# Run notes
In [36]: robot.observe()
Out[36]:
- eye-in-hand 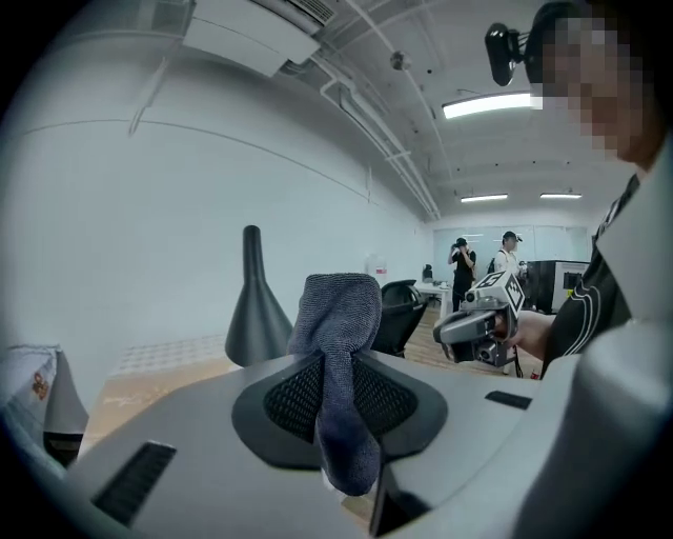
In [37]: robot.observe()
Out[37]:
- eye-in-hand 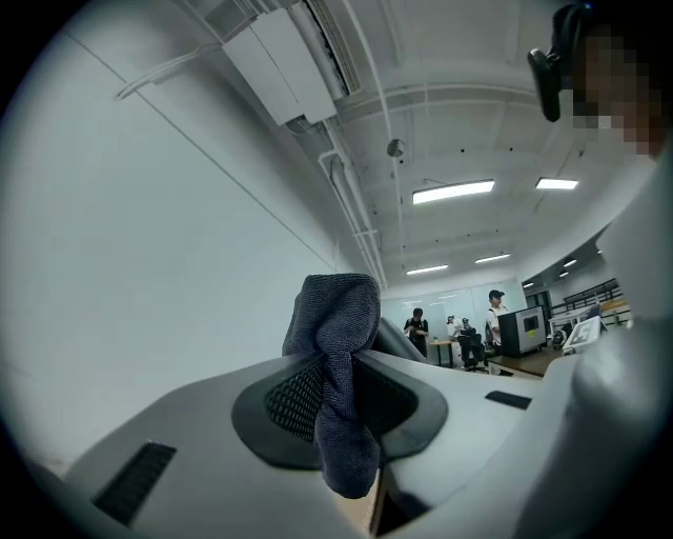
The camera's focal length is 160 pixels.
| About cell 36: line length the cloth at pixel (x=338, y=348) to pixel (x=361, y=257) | 2.04 metres |
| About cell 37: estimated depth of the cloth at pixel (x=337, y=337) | 0.10 metres |
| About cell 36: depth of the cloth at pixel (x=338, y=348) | 0.10 metres |
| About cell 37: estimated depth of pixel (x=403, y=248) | 4.75 metres |
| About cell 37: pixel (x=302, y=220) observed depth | 1.68 metres |
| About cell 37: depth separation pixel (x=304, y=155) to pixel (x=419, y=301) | 3.08 metres |
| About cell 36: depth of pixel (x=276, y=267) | 1.21 metres |
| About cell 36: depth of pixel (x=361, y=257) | 2.09 metres |
